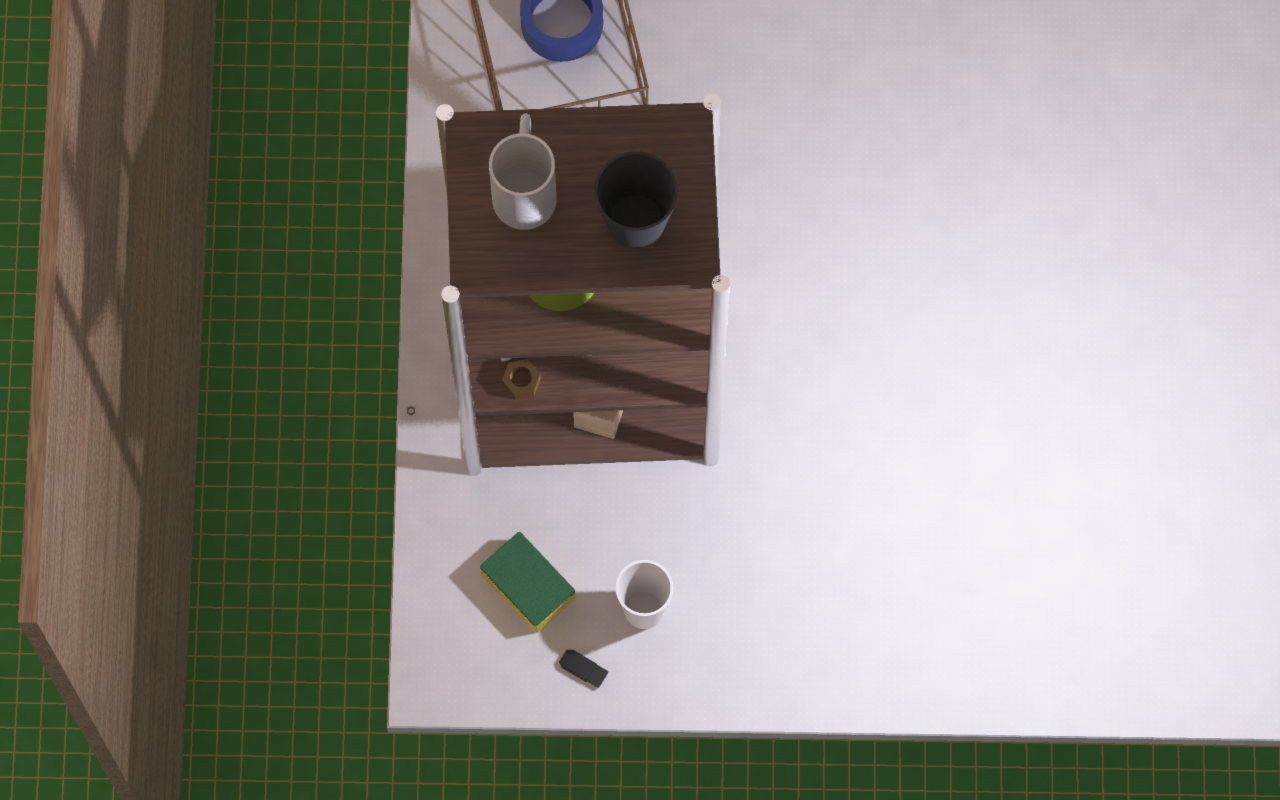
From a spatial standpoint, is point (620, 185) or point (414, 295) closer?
point (620, 185)

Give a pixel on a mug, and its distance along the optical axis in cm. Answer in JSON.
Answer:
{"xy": [523, 179], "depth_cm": 468.5}

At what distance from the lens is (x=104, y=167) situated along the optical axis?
5206mm

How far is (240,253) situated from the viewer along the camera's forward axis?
20.910 feet

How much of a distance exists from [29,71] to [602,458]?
4.987 feet

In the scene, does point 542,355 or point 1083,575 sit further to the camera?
point 1083,575

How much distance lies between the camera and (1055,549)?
17.350ft

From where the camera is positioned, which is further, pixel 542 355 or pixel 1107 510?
pixel 1107 510

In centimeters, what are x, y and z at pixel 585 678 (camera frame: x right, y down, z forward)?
(-6.4, 32.6, 523.4)

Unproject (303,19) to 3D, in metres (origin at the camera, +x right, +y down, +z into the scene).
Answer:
(-0.487, -0.551, 6.472)

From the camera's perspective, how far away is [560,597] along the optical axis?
523.2 centimetres

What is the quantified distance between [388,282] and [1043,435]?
1.348 m

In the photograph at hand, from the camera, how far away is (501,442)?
209.01 inches

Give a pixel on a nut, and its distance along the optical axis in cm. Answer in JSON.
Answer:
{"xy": [521, 368], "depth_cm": 508.7}

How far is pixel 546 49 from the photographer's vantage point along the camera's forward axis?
17.808 feet

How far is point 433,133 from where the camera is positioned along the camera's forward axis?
17.826 feet

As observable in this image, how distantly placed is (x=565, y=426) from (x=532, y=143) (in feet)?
2.535

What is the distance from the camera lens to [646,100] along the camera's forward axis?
212.52 inches

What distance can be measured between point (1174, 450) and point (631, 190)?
0.961 metres
